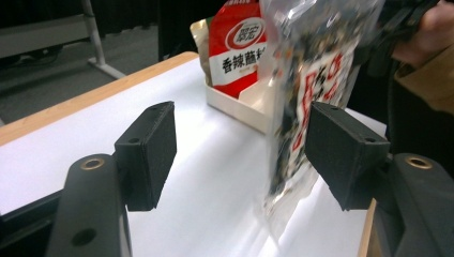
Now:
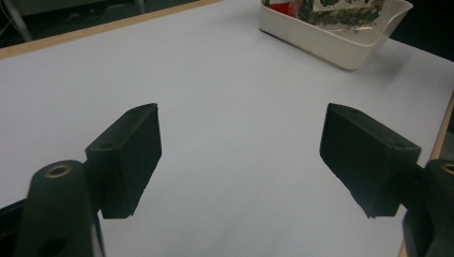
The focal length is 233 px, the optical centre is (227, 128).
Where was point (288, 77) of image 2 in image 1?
[233, 163]
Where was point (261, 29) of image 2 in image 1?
[209, 104]
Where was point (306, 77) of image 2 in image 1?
[251, 161]
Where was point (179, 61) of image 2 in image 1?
hidden
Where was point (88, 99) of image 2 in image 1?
hidden
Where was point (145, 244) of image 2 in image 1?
out of view
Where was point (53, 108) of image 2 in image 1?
out of view
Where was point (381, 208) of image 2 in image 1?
on the gripper
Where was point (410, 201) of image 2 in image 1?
on the gripper
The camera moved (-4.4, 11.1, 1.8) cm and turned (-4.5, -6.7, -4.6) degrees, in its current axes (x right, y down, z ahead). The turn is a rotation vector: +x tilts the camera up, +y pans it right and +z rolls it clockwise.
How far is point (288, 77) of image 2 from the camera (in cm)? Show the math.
In image 1: (233, 163)
Lens distortion: small
With the camera's turn undone = (233, 163) rotated by (4.5, 6.7, 4.6) degrees = (258, 146)
Shift in y = 146 - 77 = 69 px
Pixels from centre = 146 - 128 = 18 px
Depth = (focal length * move down - pixels from centre * move ahead) / shift = (233 * 11.1 - 18 * 1.8) / 69 = (2586.3 - 32.4) / 69 = 2553.9 / 69 = 37.0 cm
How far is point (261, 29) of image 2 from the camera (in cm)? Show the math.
In image 1: (209, 104)
Lens distortion: small
With the camera's turn undone = (209, 104) rotated by (4.5, 6.7, 4.6) degrees = (239, 85)
Shift in y = 85 - 29 = 56 px
Pixels from centre = 85 - 128 = -43 px
Depth = (focal length * move down - pixels from centre * move ahead) / shift = (233 * 11.1 - (-43) * 1.8) / 56 = (2586.3 - (-77.4)) / 56 = 2663.7 / 56 = 47.6 cm
